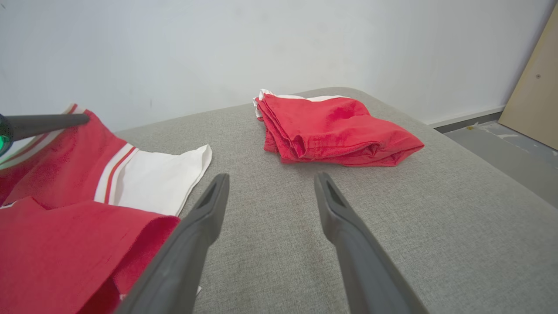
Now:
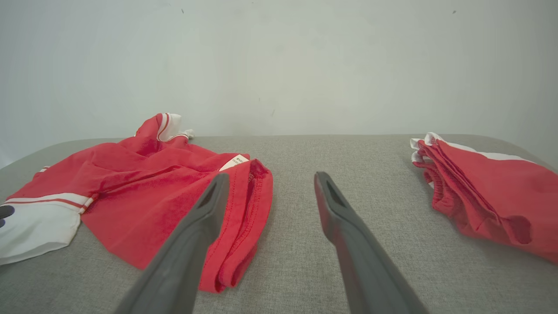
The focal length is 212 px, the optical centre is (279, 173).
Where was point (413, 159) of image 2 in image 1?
[257, 116]
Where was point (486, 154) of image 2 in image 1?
[312, 98]
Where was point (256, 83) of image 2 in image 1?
[119, 73]
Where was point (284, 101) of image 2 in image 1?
[157, 88]
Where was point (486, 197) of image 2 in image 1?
[285, 129]
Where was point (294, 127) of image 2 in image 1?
[178, 113]
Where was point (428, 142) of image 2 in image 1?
[261, 98]
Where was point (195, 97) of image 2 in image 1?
[55, 102]
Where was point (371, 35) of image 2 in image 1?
[221, 10]
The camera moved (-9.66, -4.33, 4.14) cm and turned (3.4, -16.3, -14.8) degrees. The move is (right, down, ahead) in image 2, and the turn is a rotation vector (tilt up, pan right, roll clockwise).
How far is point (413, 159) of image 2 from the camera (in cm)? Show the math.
Match in image 1: (257, 116)
Lens distortion: small
Without the rotation = (257, 116) rotated by (-3.4, 16.3, 14.8) degrees = (331, 132)
Parallax in x = 331 - 413 = -82 px
Pixels from centre = 331 - 279 = 52 px
Depth = (focal length * move right - pixels from centre * move ahead) / parallax = (212 * (-9.66) - 52 * 4.14) / (-82) = (-2047.92 - 215.28) / (-82) = -2263.2 / (-82) = 27.6 cm
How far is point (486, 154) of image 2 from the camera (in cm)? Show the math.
Match in image 1: (312, 98)
Lens distortion: too large to triangulate
Estimated depth ~ 25.5 cm
